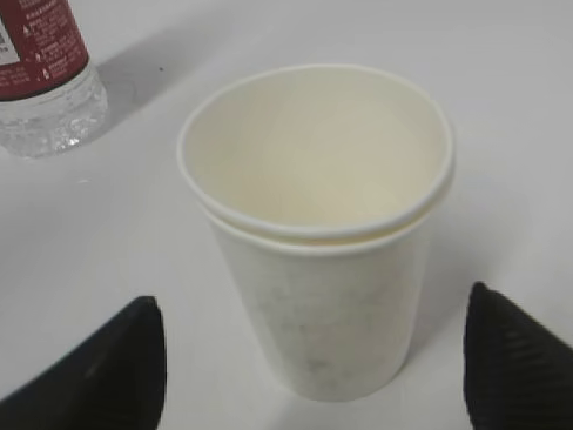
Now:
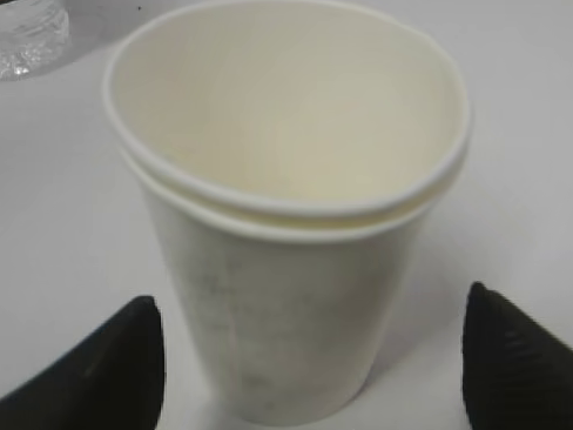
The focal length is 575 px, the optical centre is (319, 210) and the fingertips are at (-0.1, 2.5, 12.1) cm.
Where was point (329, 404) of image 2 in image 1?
[378, 379]
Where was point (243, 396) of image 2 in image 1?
[311, 380]
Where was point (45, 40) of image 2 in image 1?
[90, 112]
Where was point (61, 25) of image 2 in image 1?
[100, 97]
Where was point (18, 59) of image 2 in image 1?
[69, 132]
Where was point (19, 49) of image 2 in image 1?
[69, 124]
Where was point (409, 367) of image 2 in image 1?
[441, 340]
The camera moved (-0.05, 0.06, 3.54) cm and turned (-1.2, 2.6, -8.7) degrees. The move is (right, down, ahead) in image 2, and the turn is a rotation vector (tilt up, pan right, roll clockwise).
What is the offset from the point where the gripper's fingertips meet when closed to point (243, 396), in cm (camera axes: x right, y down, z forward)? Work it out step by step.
Same point in image 1: (311, 380)
Lens distortion: small
Corrected for the turn = (311, 380) rotated by (1.2, -2.6, 8.7) degrees = (260, 362)
Disparity in y = 362 - 396 = -34 px
Pixels from centre = 362 - 210 = 152 px
Depth = (focal length × move down - pixels from centre × move ahead) / disparity = (575 × 0.06 - 152 × 3.54) / (-34) = (34.5 - 538.08) / (-34) = -503.58 / (-34) = 14.8 cm
Right of the camera = (x - centre x) × depth / focal length = (243 - 319) × 14.8 / 575 = -2.0 cm
Down from the camera = (y - centre y) × depth / focal length = (396 - 210) × 14.8 / 575 = 4.8 cm
From the fingertips = (right, down, depth) - fingertips = (-2.0, 4.8, 14.8) - (-0.1, 2.5, 12.1) = (-1.9, 2.3, 2.7) cm
Between the fingers? no
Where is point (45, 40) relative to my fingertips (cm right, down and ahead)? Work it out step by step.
Same point in image 1: (90, 112)
Lens distortion: small
Corrected for the turn = (90, 112) rotated by (1.2, -2.6, 8.7) degrees = (77, 61)
Disparity in x = 77 - 45 = 32 px
Pixels from centre = 77 - 319 = -242 px
Depth = (focal length × move right - pixels from centre × move ahead) / disparity = (575 × (-0.05) - (-242) × 3.54) / 32 = (-28.75 - (-856.68)) / 32 = 827.93 / 32 = 25.9 cm
Right of the camera ≈ -12.2 cm
Down from the camera ≈ -7.6 cm
From the fingertips = (right, down, depth) - fingertips = (-12.2, -7.6, 25.9) - (-0.1, 2.5, 12.1) = (-12.1, -10.1, 13.8) cm
Between the fingers? no
